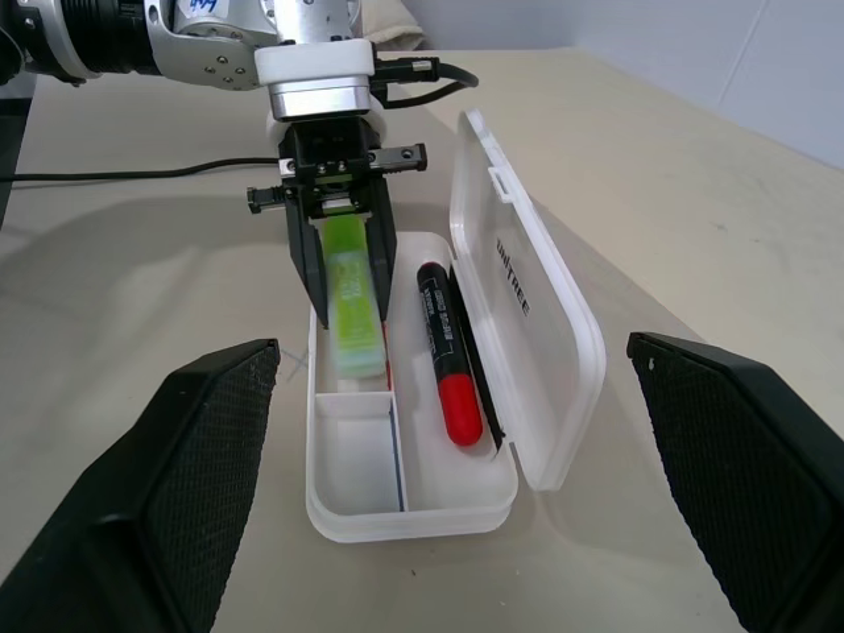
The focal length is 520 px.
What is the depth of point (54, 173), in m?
0.40
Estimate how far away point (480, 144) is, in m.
0.25
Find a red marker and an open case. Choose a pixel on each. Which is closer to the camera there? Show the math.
Red marker: at (446, 350), depth ≈ 25.6 cm
Open case: at (529, 331), depth ≈ 20.7 cm
Compare the depths: 20.7 < 25.6
Answer: open case
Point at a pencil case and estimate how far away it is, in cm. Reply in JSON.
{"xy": [408, 489], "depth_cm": 21.7}
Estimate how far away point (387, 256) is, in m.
0.27
